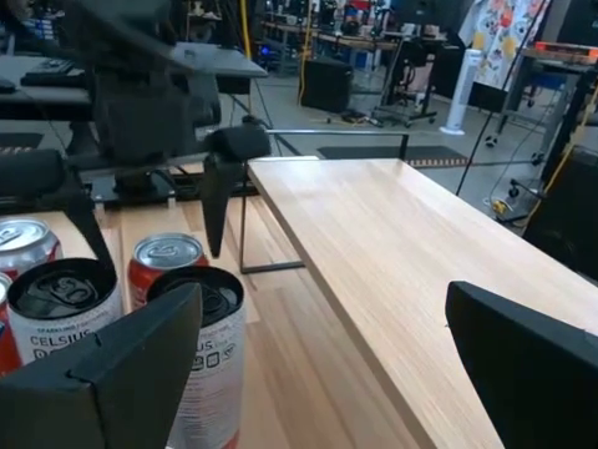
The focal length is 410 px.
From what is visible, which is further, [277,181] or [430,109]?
[430,109]

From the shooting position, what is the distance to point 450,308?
0.354 ft

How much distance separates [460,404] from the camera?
190 mm

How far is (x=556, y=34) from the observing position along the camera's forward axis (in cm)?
280.8

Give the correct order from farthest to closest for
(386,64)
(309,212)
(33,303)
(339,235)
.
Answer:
(386,64), (309,212), (339,235), (33,303)

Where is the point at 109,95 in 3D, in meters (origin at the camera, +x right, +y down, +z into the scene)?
(-0.118, -0.080, 0.250)

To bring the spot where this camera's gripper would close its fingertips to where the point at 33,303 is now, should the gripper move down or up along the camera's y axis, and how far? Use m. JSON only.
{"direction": "down", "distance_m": 0.023}

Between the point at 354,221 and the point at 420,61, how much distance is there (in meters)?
4.458

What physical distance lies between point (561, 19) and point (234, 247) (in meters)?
3.137

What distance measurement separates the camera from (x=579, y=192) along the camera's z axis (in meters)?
2.060

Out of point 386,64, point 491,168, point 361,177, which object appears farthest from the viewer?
point 386,64

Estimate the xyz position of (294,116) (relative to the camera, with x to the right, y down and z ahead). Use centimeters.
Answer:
(-4.4, -105.4, 397.9)

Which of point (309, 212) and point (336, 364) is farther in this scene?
point (336, 364)

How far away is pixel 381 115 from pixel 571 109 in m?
1.877

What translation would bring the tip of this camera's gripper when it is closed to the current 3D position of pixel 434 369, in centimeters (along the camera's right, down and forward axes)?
(6.1, 5.5, 9.9)

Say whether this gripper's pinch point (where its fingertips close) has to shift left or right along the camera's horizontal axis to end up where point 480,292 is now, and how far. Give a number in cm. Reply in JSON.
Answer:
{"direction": "right", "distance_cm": 3.5}

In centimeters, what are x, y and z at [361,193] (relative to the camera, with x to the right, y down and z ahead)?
(6.2, -3.0, 40.3)

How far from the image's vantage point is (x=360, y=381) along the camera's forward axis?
381 millimetres

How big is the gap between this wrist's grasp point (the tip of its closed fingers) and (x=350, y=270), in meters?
0.174

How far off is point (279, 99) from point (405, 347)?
4.589 metres

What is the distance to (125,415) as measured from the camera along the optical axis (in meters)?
0.067

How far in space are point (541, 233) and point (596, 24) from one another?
127.2 centimetres

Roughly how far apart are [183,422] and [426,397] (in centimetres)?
14.1

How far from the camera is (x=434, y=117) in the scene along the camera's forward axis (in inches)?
185.27

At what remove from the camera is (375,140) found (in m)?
3.902

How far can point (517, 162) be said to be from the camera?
3.675 m

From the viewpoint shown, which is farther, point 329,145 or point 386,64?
point 386,64
